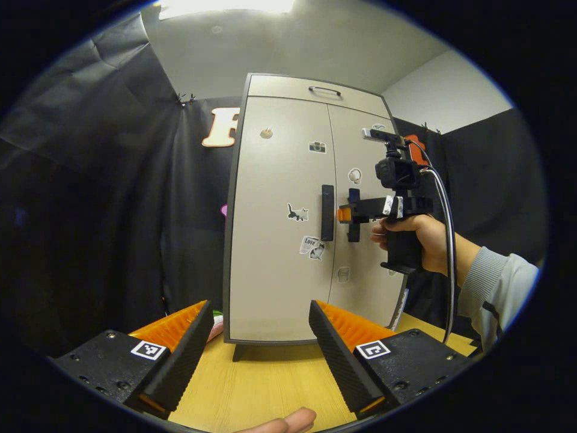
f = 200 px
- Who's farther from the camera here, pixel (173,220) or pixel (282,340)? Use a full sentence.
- Out of pixel (173,220) and pixel (282,340), the one further from the camera is pixel (173,220).
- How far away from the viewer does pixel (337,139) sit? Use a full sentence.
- Measured from the camera, pixel (337,139) is 47.9 cm away.
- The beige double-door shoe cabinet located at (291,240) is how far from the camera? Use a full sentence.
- The estimated depth of the beige double-door shoe cabinet located at (291,240) from the camera is 43.6 cm.
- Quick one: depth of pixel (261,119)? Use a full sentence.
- Pixel (261,119) appears at a camera distance of 45.4 cm.
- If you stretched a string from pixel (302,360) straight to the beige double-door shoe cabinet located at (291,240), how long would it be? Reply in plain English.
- Straight-line distance, pixel (302,360) to the beige double-door shoe cabinet located at (291,240): 45.3 cm.
